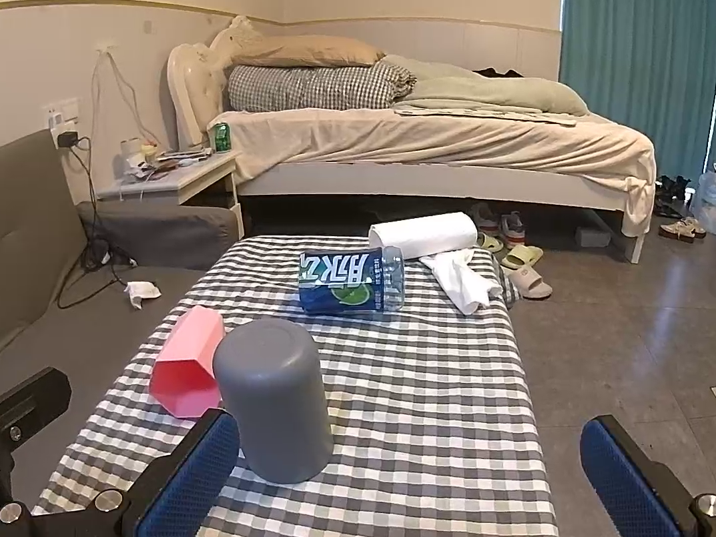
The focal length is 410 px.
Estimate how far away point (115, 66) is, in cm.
105.9
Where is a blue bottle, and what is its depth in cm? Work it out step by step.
Location: (335, 282)
Opposite edges: (298, 283), (403, 278)
Apparent span = √((403 - 298)² + (283 - 278)²) = 105 px
Real span ≈ 10.8 cm
Depth = focal length × real span / apparent span = 410 × 10.8 / 105 = 42.2 cm
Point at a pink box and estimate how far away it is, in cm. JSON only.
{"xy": [183, 384], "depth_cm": 29.3}
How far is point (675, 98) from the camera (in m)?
2.649
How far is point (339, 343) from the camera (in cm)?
40.8
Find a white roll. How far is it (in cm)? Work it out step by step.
Location: (436, 234)
Opposite edges: (371, 245), (475, 228)
Apparent span = √((475 - 371)² + (245 - 228)²) = 105 px
Real span ≈ 14.7 cm
Depth = focal length × real span / apparent span = 410 × 14.7 / 105 = 57.4 cm
